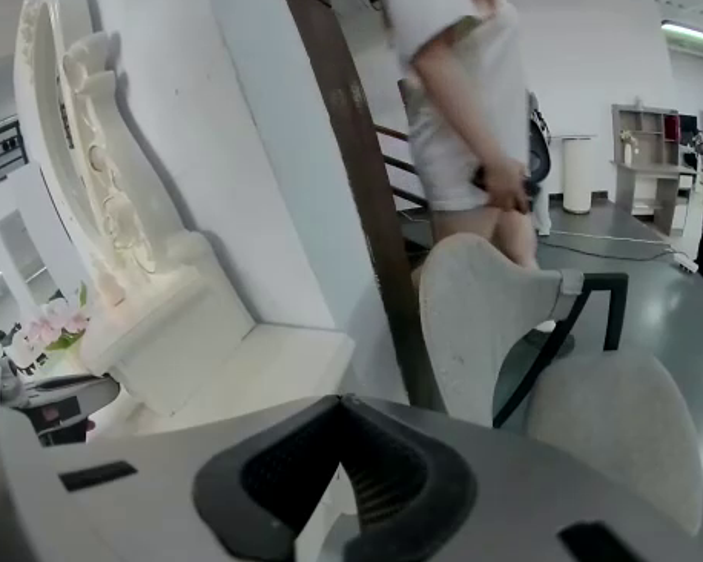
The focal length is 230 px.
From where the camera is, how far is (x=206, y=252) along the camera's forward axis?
0.702 feet

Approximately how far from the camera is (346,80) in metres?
0.26

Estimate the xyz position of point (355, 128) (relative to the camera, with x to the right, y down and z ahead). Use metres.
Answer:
(0.006, -0.201, 0.275)

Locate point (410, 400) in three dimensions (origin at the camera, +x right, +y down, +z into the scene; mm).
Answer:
(125, 247, 448)

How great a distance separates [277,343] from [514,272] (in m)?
0.38

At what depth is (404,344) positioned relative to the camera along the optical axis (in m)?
0.41

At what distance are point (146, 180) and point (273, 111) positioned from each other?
159 millimetres

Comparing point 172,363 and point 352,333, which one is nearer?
point 172,363

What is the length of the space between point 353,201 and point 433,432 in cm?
22.9

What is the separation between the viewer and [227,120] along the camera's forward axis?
14.3 centimetres

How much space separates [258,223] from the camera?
18.8 cm

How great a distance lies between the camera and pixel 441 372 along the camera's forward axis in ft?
0.52

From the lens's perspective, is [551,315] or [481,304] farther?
[551,315]

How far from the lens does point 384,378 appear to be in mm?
325

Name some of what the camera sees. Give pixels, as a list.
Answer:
- pale chair (565, 369)
- person (458, 77)

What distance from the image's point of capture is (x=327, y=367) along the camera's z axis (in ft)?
0.62

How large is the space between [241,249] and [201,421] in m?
0.16

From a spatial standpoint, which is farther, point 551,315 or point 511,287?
point 551,315
